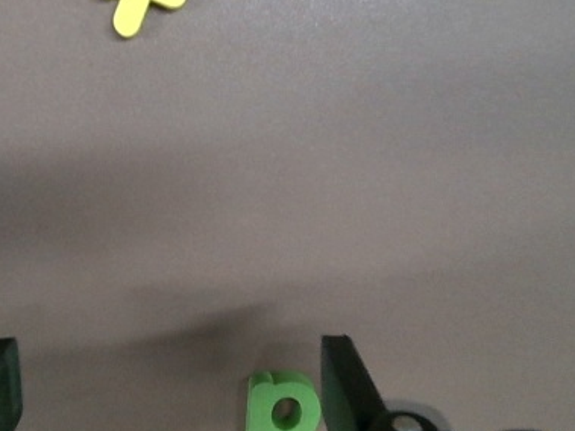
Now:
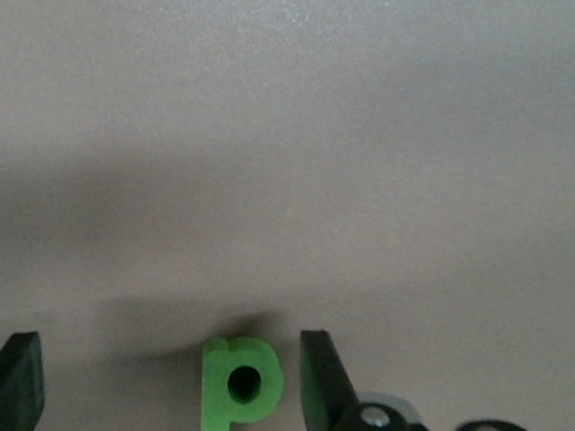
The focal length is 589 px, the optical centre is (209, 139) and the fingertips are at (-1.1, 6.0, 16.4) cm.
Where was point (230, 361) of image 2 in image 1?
[274, 393]
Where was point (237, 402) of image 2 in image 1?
[279, 429]
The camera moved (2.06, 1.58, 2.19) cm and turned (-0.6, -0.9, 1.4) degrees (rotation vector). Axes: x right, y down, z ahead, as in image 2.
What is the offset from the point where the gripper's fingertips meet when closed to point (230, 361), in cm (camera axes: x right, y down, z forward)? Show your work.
In image 1: (274, 393)
Lens distortion: small
Without the rotation = (274, 393) rotated by (0.6, 0.9, -1.4) degrees = (289, 384)
Parallax in x = 289 - 230 = 59 px
Pixels from centre = 289 - 209 = 80 px
Depth = (focal length * move right - pixels from centre * move ahead) / parallax = (589 * 2.06 - 80 * 2.19) / 59 = (1213.34 - 175.2) / 59 = 1038.14 / 59 = 17.6 cm
Right of the camera = (x - centre x) * depth / focal length = (230 - 209) * 17.6 / 589 = 0.6 cm
Down from the camera = (y - centre y) * depth / focal length = (361 - 139) * 17.6 / 589 = 6.6 cm
Offset = (right, down, depth) - fingertips = (0.6, 6.6, 17.6) - (-1.1, 6.0, 16.4) = (1.7, 0.6, 1.2) cm
Would the fingertips close on that exact spot? maybe
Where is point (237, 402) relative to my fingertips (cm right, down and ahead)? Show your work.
In image 1: (279, 429)
Lens distortion: small
Without the rotation = (279, 429) rotated by (0.6, 0.9, -1.4) degrees = (295, 420)
Parallax in x = 295 - 237 = 58 px
Pixels from centre = 295 - 209 = 86 px
Depth = (focal length * move right - pixels from centre * move ahead) / parallax = (589 * 2.06 - 86 * 2.19) / 58 = (1213.34 - 188.34) / 58 = 1025 / 58 = 17.7 cm
Right of the camera = (x - centre x) * depth / focal length = (237 - 209) * 17.7 / 589 = 0.8 cm
Down from the camera = (y - centre y) * depth / focal length = (402 - 139) * 17.7 / 589 = 7.9 cm
Offset = (right, down, depth) - fingertips = (0.8, 7.9, 17.7) - (-1.1, 6.0, 16.4) = (1.9, 1.9, 1.3) cm
Would the fingertips close on that exact spot? no
